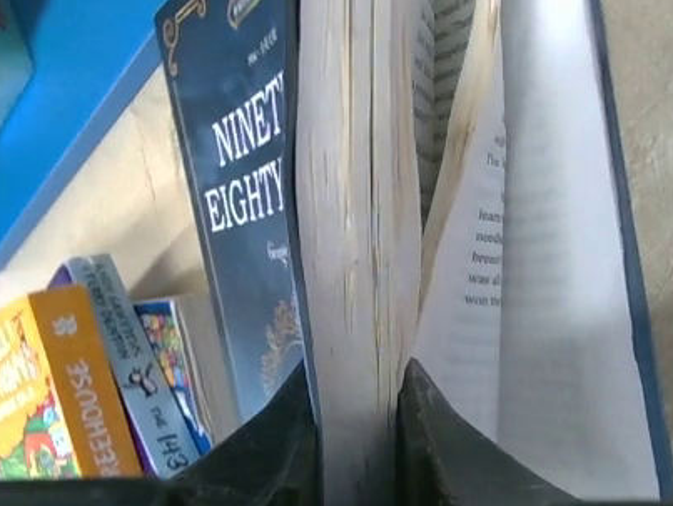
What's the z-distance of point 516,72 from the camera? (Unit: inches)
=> 6.2
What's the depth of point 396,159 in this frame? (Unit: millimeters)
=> 116
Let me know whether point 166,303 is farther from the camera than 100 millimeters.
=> Yes.
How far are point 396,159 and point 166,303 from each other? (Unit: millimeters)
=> 138
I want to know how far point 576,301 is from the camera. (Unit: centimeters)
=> 15.6
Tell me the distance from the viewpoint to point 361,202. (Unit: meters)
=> 0.111
